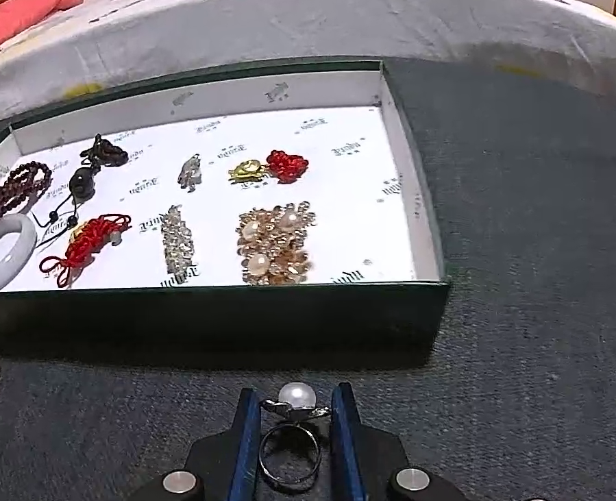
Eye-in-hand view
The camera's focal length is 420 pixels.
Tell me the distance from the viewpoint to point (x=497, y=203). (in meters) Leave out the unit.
0.205

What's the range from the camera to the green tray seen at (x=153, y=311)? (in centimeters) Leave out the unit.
13.6

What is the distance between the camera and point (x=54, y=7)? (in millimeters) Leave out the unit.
1200

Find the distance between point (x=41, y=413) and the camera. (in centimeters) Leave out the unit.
13.4

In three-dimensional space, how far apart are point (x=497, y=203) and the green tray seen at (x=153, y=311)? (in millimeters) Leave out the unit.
173

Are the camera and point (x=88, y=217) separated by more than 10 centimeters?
Yep.

